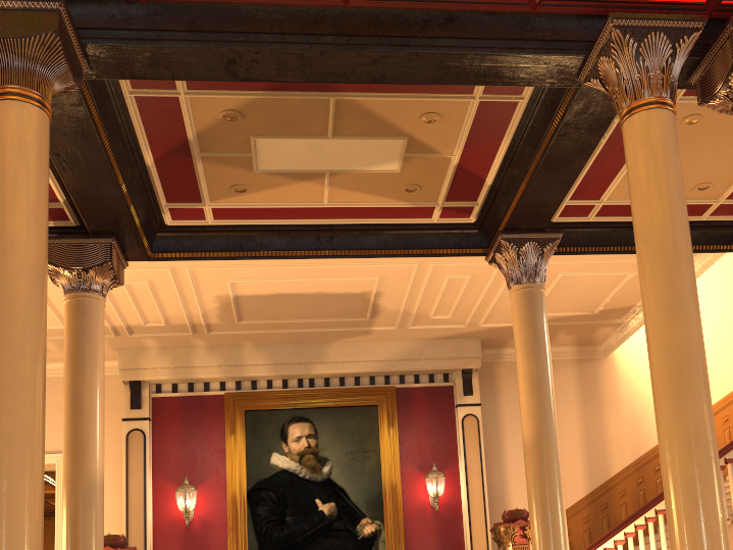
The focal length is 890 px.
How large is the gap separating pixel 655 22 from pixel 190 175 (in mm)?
4160

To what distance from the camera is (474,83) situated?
21.7 ft

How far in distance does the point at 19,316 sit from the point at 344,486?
8373 mm

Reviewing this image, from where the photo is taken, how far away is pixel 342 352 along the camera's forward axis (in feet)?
43.3

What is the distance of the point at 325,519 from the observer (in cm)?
1261

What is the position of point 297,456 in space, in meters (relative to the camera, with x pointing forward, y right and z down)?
(12.94, -1.00, 2.65)

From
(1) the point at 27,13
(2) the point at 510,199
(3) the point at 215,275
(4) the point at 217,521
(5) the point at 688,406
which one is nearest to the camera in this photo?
(5) the point at 688,406

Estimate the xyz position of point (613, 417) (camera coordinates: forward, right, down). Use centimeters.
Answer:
(1379, 396, 224)

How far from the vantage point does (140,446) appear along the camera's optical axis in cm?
1275

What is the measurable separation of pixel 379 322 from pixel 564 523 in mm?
5115

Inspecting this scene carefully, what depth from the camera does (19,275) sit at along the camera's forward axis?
5194 mm

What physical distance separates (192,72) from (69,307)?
3059 millimetres

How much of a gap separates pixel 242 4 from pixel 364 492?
8.26 metres

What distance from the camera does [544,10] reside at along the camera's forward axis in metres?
6.31

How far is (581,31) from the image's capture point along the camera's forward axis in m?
6.37

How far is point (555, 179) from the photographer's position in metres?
7.99

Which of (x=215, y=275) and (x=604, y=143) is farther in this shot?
(x=215, y=275)

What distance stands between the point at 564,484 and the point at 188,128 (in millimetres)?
8526

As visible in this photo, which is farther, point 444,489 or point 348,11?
point 444,489

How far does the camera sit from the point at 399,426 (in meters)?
13.2

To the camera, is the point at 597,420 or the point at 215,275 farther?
the point at 597,420

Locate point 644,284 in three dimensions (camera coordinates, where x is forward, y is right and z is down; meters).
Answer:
(5.61, 1.76, 0.05)

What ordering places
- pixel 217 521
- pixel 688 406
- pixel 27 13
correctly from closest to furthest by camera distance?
pixel 688 406 → pixel 27 13 → pixel 217 521
